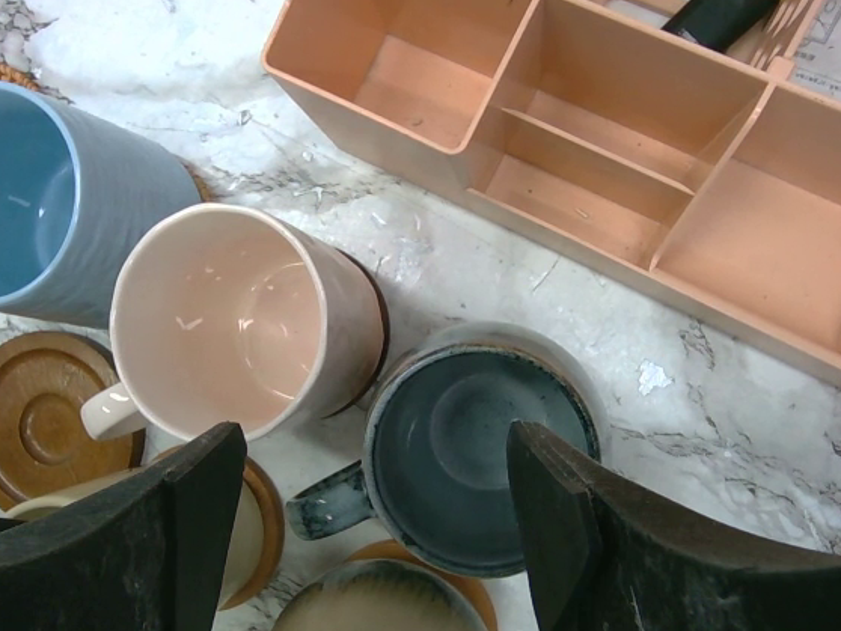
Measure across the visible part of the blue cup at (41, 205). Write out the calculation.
True span ≈ 8.6 cm
Opposite edges: (4, 311), (76, 109)
Span in pixels = √((76 - 4)² + (311 - 109)²) = 214 px
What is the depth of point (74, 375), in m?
0.322
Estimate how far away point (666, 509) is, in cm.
8.8
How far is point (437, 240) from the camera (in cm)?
29.3
